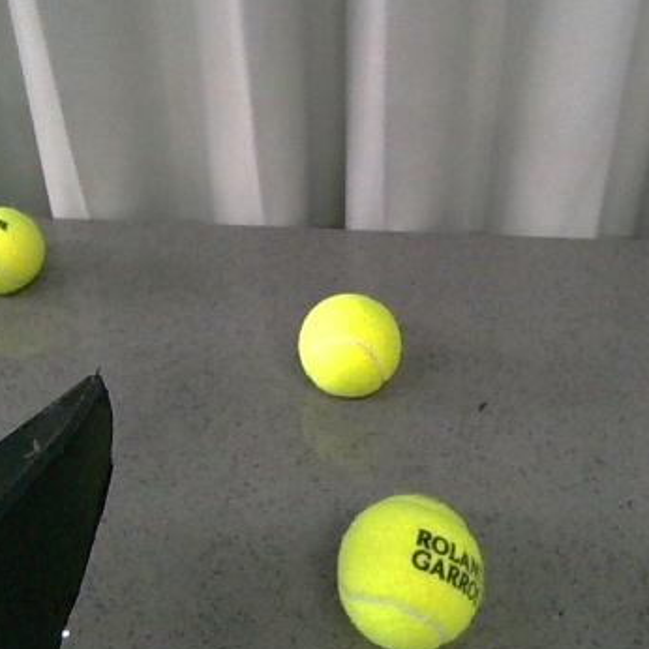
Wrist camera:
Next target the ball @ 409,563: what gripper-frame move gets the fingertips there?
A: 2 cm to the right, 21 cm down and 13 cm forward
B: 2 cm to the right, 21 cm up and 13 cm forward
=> A
